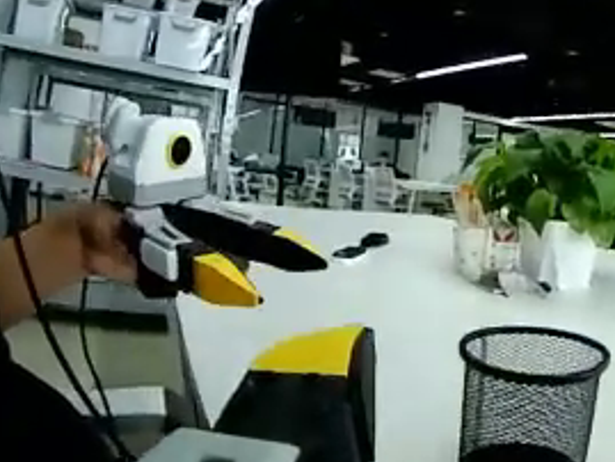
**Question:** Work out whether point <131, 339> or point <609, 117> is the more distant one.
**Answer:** point <609, 117>

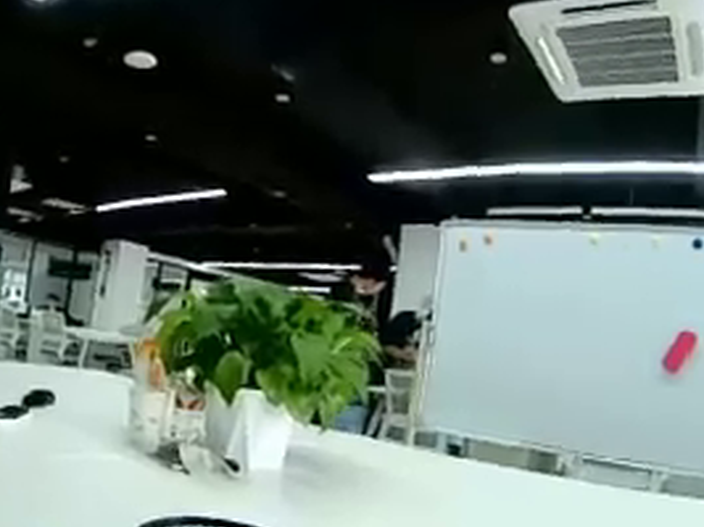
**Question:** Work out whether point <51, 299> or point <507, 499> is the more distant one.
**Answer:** point <51, 299>

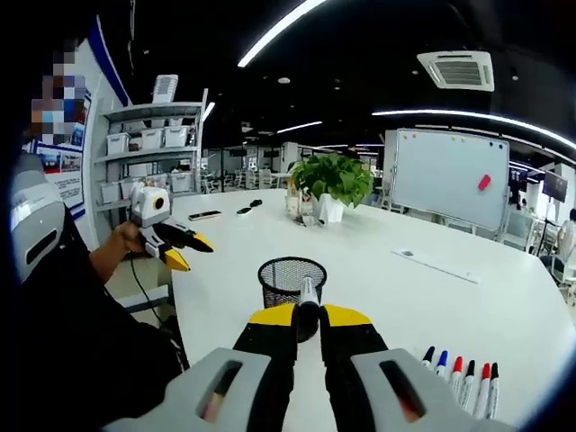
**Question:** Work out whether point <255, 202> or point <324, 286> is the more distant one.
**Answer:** point <255, 202>

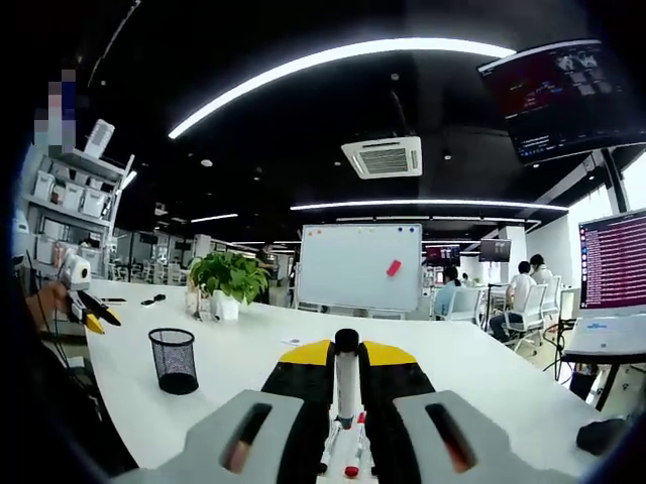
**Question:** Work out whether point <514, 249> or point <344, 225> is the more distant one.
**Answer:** point <514, 249>

